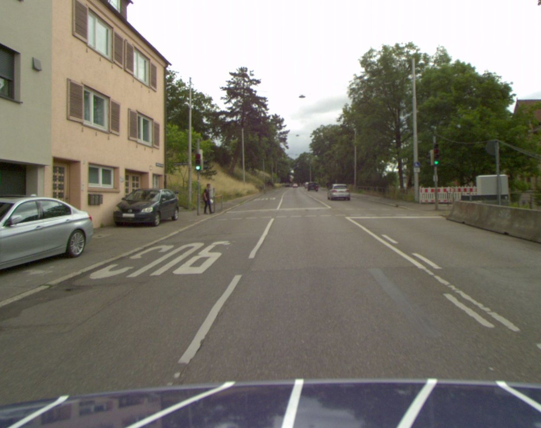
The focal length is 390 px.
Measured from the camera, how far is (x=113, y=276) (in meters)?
8.42

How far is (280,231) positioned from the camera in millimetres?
14020

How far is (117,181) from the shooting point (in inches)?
656

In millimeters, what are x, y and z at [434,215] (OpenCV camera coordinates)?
(9063, 87, 20986)

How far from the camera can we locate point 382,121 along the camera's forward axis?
3527 cm

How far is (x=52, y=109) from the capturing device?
12580mm

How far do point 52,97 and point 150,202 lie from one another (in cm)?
547

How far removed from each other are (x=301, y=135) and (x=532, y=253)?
4482 cm

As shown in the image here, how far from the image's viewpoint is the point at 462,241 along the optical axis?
1227cm

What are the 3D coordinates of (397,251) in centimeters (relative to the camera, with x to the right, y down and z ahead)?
(358, 102, 1081)

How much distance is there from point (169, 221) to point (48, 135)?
24.1ft

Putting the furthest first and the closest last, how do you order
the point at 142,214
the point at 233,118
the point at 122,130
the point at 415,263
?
the point at 233,118 > the point at 122,130 > the point at 142,214 > the point at 415,263

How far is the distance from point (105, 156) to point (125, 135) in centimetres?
198

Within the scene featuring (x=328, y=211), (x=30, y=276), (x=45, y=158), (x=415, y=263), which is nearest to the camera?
(x=30, y=276)

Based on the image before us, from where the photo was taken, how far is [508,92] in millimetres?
25820

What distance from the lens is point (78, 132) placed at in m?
14.0

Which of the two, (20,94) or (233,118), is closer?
(20,94)

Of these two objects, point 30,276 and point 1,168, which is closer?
point 30,276

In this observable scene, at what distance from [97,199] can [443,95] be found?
2494cm

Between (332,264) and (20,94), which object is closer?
(332,264)

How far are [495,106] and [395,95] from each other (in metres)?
10.5

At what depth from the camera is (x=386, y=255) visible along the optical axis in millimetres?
10207

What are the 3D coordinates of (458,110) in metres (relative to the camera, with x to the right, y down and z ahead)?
(14.02, -7.60, 27.60)
